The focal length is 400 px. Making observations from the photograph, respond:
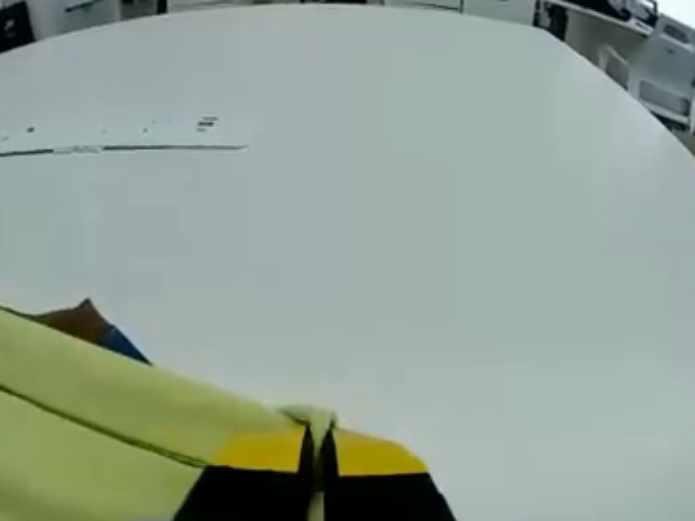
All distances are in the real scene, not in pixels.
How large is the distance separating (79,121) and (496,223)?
1.170 ft

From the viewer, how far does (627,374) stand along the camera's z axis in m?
0.141

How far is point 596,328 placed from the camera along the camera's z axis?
15.9cm

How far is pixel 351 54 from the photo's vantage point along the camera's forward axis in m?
0.423

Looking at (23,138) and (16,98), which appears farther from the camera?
(16,98)

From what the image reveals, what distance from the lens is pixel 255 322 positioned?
0.518 ft

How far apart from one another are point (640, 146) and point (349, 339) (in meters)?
0.353

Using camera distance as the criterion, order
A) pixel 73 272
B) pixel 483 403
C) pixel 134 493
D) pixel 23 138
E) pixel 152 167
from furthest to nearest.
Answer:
pixel 23 138, pixel 152 167, pixel 73 272, pixel 483 403, pixel 134 493

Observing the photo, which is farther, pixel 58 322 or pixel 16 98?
pixel 16 98

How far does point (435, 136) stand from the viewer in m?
0.278

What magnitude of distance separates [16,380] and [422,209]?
20.9 centimetres

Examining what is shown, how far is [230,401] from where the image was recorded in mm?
118

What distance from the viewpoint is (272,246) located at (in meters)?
0.191

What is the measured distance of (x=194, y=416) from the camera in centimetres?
11.4

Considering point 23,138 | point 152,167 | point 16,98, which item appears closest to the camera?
point 152,167

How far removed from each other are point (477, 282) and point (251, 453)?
0.126 metres

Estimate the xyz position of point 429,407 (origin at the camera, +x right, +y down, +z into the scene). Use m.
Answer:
(0.030, 0.052, 0.135)

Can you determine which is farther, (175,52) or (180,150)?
(175,52)

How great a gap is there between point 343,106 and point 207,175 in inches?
5.33

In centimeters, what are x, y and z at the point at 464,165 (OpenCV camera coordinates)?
(7.7, -6.1, 25.1)

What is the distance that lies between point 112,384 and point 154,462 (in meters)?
0.031

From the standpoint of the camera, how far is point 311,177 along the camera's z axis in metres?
0.233

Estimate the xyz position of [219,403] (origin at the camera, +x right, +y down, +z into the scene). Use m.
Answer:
(-0.039, 0.045, 0.117)
